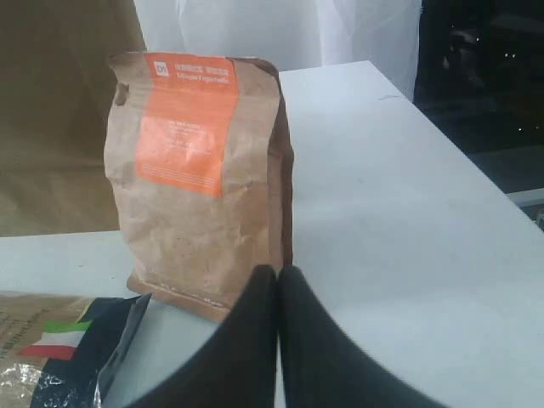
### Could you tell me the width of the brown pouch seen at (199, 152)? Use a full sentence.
Edge to edge, the brown pouch seen at (199, 152) spans 13.3 cm.

